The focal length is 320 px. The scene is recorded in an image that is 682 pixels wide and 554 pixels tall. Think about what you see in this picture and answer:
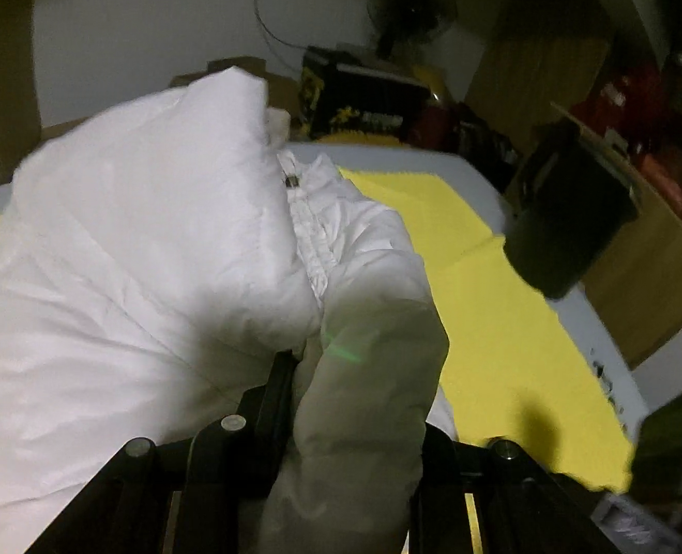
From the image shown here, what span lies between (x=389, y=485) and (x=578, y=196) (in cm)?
51.6

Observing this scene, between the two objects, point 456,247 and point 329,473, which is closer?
point 329,473

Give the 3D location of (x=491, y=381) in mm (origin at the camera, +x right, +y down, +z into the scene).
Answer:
(168, 115, 313)

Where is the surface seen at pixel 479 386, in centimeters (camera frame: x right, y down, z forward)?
(15.0, 11.6, 30.6)

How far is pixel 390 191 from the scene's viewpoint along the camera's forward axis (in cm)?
49.6

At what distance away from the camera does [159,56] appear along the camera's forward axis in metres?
1.127

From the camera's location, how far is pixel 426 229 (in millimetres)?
454

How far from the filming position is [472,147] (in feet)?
5.568

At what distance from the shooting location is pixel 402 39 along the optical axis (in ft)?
4.497

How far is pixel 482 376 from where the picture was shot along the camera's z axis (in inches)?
12.37

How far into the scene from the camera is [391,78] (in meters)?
1.298

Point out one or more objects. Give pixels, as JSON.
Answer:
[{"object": "white padded jacket", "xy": [139, 266]}]

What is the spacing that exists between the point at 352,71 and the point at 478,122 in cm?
104.8

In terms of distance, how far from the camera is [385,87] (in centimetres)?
132.7

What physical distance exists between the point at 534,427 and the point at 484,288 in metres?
0.196

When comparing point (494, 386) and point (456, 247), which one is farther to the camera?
point (456, 247)

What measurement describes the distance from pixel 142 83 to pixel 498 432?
1.900m

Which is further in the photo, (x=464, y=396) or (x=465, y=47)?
(x=465, y=47)
